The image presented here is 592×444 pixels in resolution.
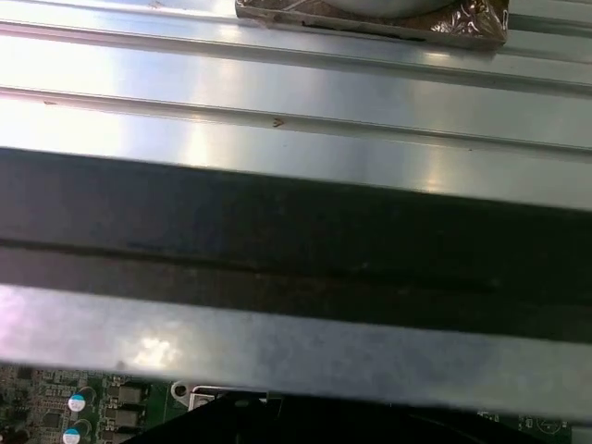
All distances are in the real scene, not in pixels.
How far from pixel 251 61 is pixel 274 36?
0.067 ft

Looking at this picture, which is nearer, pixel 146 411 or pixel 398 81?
pixel 146 411

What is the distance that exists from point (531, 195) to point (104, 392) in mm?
253

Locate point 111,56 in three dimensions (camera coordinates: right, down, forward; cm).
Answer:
(-10.8, -10.0, 21.5)

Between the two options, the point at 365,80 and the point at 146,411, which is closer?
the point at 146,411

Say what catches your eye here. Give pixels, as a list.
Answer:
- case wall (296, 240)

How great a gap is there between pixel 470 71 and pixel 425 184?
0.074 m

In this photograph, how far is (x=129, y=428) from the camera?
0.169m

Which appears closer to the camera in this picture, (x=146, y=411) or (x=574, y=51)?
(x=146, y=411)

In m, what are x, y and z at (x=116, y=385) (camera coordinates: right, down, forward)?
(-0.084, 0.076, 0.173)

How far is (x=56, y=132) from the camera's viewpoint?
0.211 meters

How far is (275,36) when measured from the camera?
0.218m

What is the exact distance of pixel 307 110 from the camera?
0.217 meters

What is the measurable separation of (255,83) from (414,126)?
0.098 metres

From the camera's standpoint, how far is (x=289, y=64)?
21.9 cm

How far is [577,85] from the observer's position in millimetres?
219

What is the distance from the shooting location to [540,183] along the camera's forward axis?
216 mm

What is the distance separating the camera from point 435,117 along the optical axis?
0.218m
